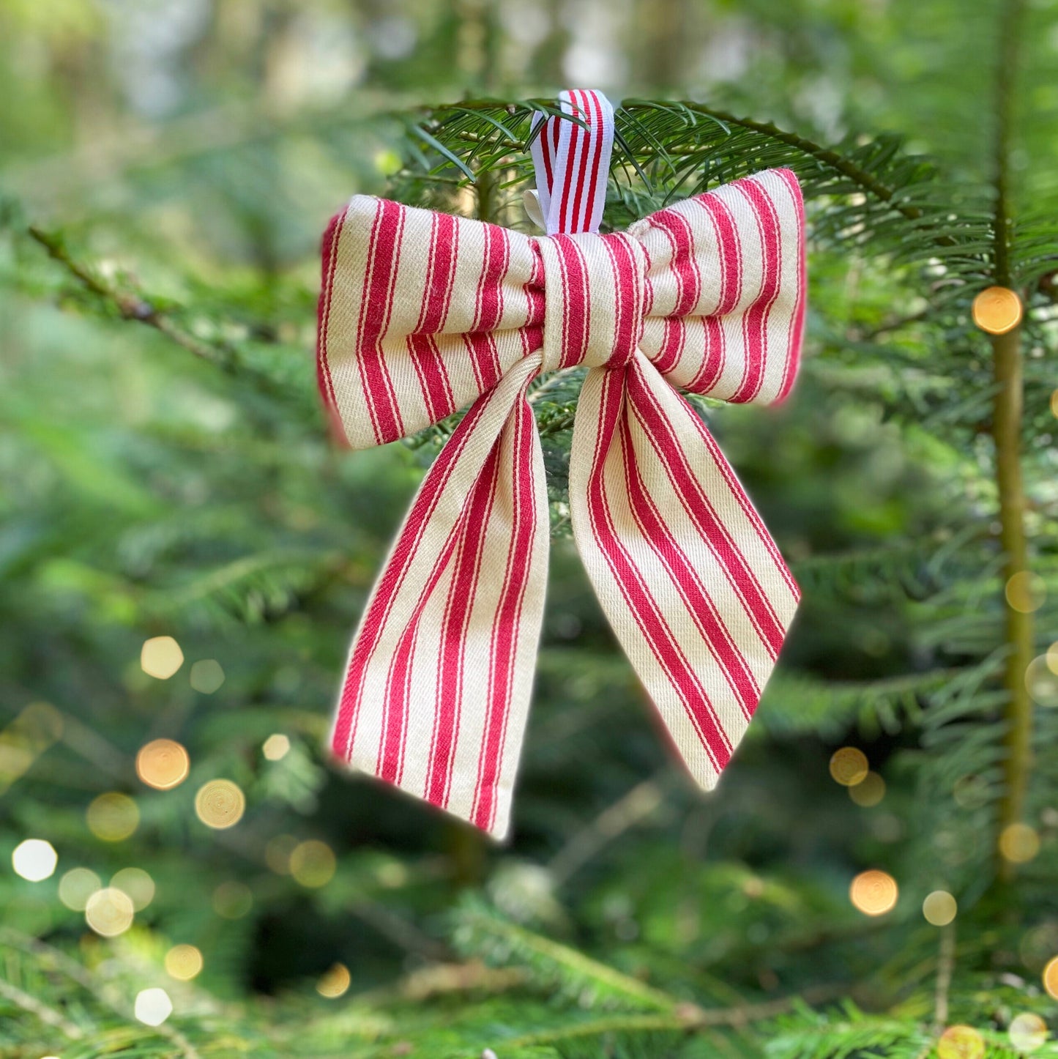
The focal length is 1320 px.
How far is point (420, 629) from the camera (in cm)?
29.8
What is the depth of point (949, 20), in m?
0.269
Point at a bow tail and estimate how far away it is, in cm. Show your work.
Pixel: (459, 622)
Opposite edges: (420, 795), (518, 363)
Size in the image = √((518 - 420)² + (795 - 363)²) = 443 px
True size ≈ 9.9 cm
Depth = focal length × true size / size in the image = 1320 × 9.9 / 443 = 29.5 cm
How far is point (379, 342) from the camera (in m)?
0.286
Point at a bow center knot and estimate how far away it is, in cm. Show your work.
Pixel: (592, 299)
Opposite edges: (587, 365), (597, 234)
Size in the image = √((597 - 587)² + (365 - 234)²) = 131 px
True size ≈ 2.8 cm
Depth = focal length × true size / size in the image = 1320 × 2.8 / 131 = 28.2 cm
